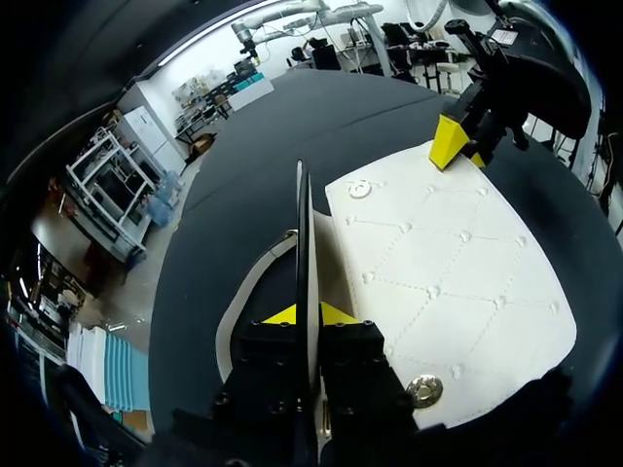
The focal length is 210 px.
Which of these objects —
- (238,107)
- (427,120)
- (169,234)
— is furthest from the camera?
(169,234)

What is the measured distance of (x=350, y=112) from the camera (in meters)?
0.396

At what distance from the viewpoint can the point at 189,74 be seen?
3.154m

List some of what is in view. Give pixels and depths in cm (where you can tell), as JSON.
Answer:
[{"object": "pale strap", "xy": [248, 291], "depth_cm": 20.5}, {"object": "metal snap", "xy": [424, 391]}]

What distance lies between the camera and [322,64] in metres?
3.045

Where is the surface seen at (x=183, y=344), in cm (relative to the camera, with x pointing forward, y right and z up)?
(19.0, -15.8, -14.0)

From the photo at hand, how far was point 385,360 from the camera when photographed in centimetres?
6.8

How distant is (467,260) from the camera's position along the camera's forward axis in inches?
3.55

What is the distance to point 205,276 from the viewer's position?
9.74 inches

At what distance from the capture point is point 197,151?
4.244m

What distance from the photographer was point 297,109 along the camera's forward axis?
1.837 feet

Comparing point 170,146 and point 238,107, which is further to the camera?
point 170,146

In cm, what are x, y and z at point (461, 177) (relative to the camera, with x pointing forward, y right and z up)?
(12.2, 11.4, 4.1)

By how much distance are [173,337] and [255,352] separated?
0.221 metres

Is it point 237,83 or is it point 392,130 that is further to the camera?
point 237,83

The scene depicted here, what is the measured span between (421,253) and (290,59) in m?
5.270

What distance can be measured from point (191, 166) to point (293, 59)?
340.7 cm

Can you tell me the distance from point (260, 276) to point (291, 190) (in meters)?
0.132
